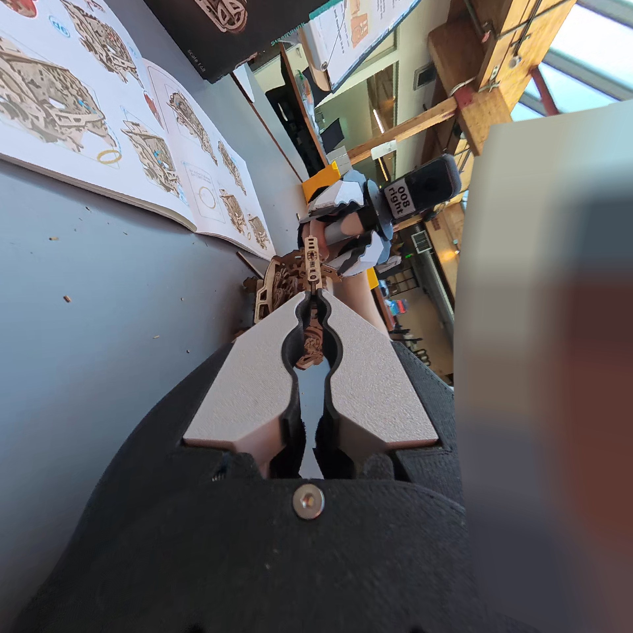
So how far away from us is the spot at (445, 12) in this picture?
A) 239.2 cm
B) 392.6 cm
B)
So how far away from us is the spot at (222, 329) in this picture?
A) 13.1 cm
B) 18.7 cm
B)
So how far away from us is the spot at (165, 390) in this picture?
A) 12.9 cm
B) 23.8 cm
A)
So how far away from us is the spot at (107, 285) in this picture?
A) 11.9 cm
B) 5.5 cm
A)
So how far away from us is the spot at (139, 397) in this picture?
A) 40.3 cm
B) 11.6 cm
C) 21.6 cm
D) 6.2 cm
B)
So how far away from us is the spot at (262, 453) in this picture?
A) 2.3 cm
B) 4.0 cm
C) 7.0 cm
C)
